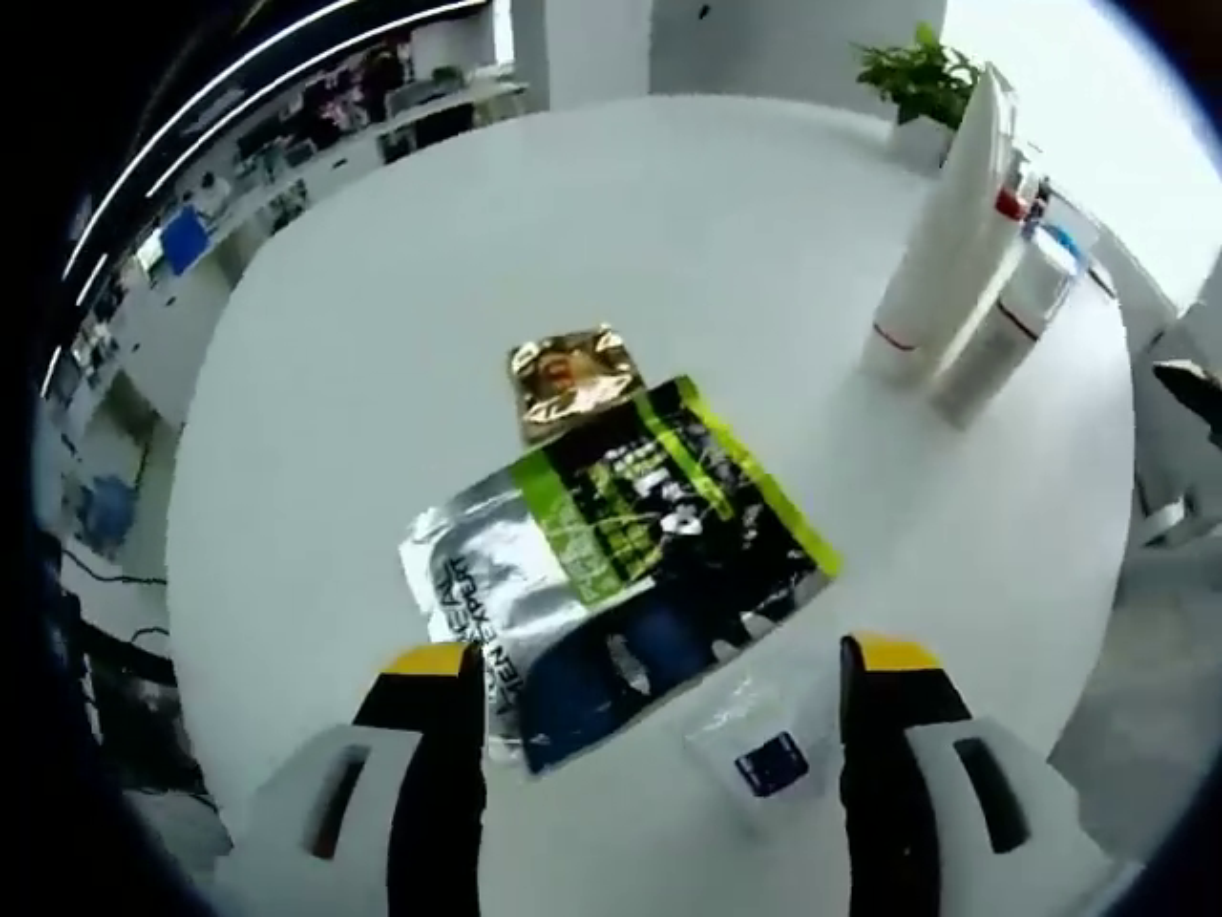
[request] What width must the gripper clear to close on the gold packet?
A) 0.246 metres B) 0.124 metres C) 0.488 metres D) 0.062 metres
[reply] D) 0.062 metres
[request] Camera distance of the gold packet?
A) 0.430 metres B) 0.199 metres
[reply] B) 0.199 metres
